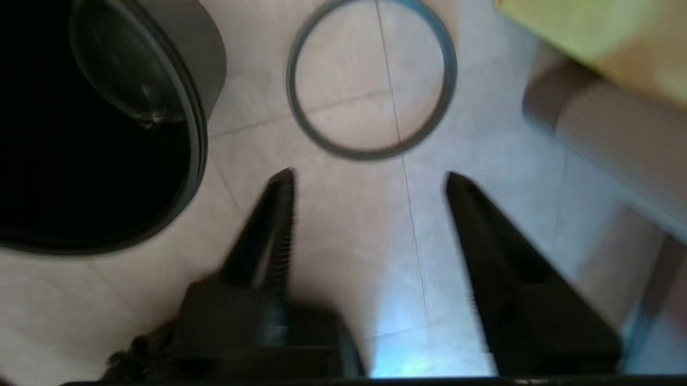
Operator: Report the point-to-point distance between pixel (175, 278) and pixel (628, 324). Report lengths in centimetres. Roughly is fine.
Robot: 118
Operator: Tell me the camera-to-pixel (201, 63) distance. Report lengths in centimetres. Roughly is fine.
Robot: 34
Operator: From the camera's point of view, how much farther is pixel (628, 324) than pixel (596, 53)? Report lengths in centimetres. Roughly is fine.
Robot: 53
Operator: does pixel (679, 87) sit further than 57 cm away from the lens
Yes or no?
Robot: No.
